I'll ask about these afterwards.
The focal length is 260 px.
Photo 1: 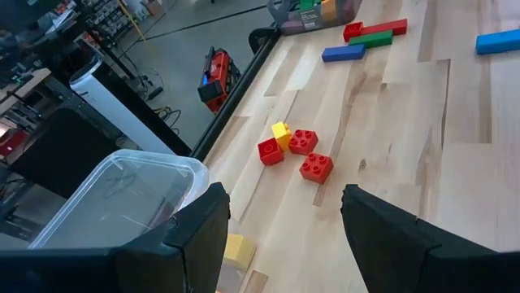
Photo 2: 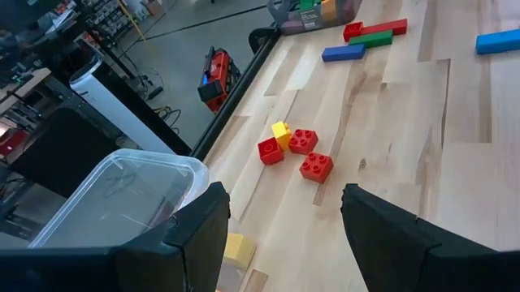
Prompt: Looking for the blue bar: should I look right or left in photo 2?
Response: right

